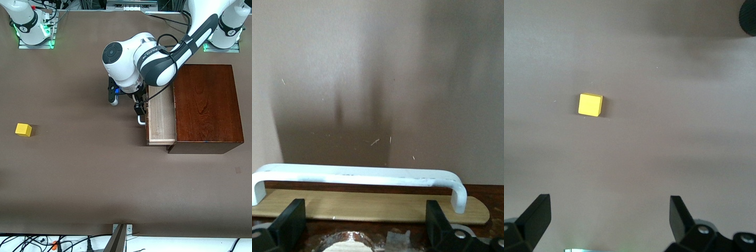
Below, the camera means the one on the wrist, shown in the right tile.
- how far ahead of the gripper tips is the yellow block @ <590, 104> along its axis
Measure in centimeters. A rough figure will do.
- Looks like 34 centimeters.
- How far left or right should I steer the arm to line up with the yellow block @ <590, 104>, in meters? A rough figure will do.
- 0.07 meters left.
